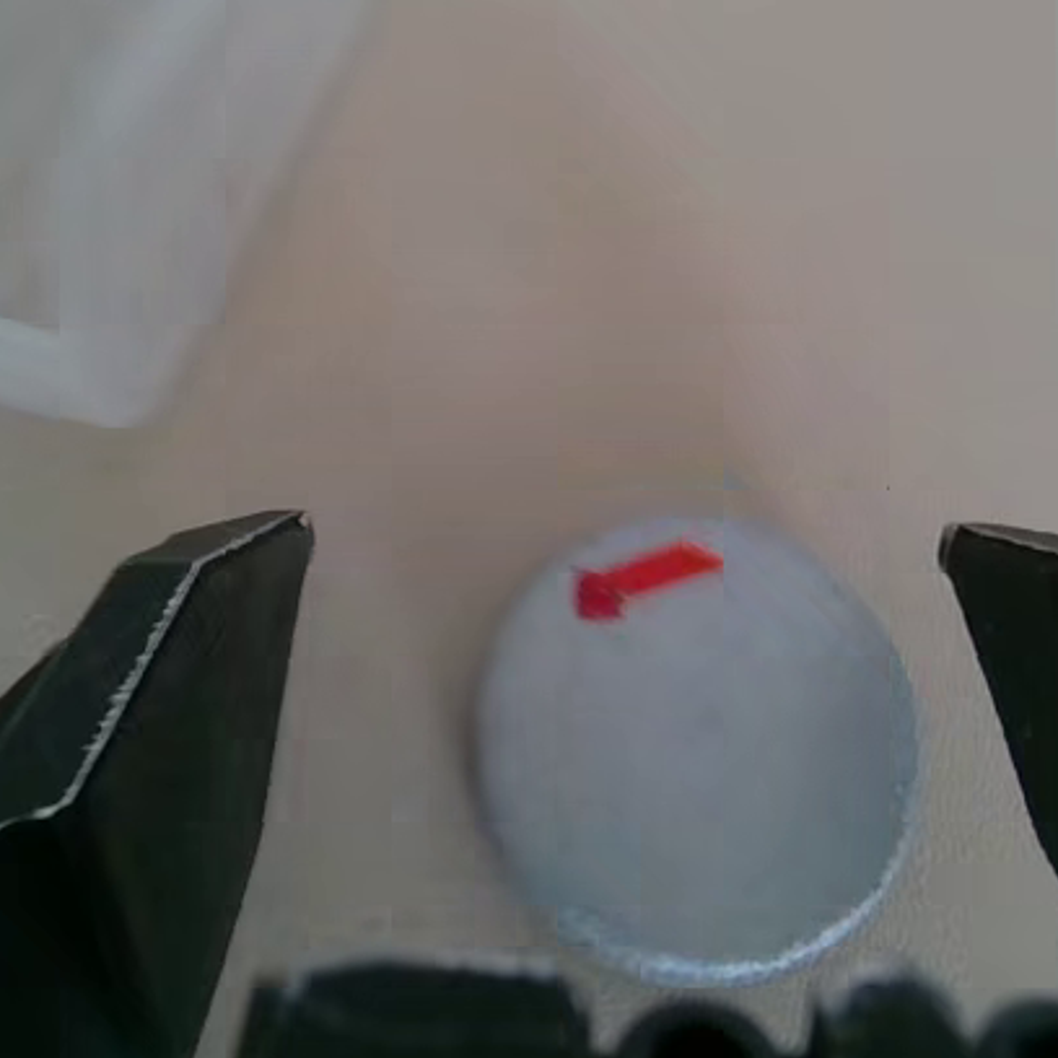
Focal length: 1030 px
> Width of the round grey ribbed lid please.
Roughly 2.0 inches
